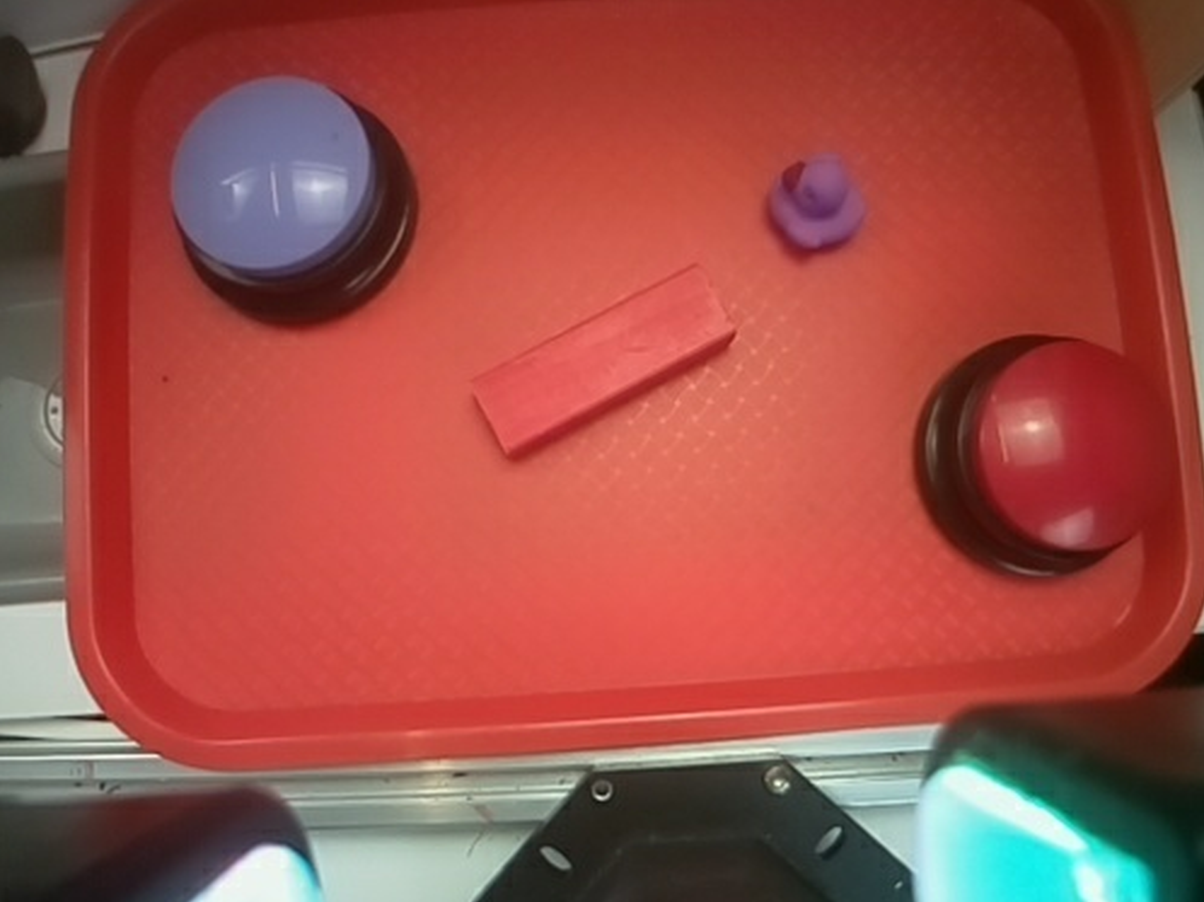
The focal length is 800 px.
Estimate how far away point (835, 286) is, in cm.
29.2
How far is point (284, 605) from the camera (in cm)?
28.6
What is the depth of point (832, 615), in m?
0.288
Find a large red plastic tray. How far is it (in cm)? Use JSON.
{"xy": [617, 663], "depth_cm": 28.7}
